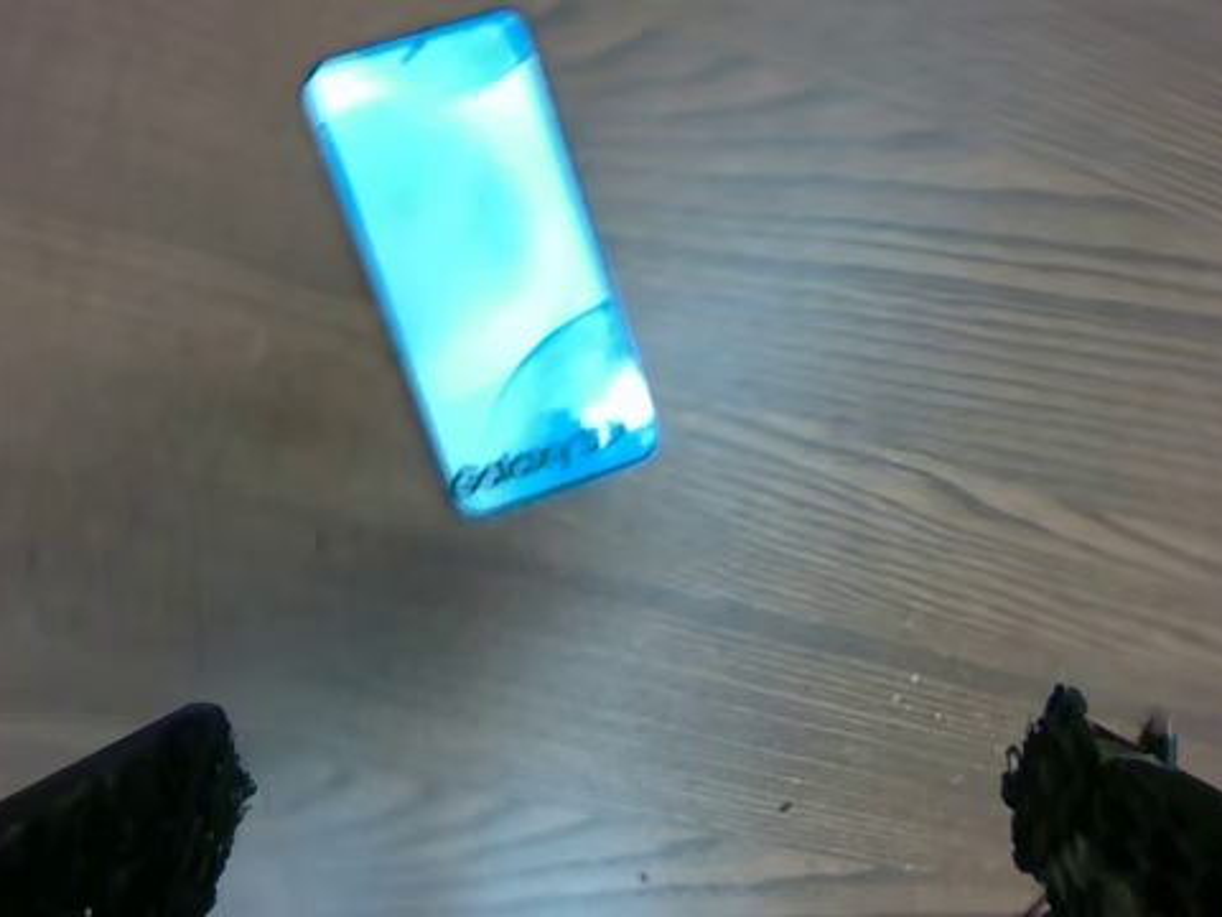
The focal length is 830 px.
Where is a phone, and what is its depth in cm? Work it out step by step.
Pixel: (428, 105)
Edges: (378, 297), (590, 225)
Span in the image = √((590 - 378)² + (297 - 225)²) = 224 px
Real span ≈ 7.4 cm
Depth = focal length × real span / span in the image = 830 × 7.4 / 224 = 27.4 cm
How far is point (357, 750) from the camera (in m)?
0.295
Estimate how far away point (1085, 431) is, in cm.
32.6
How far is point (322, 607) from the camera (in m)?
0.288
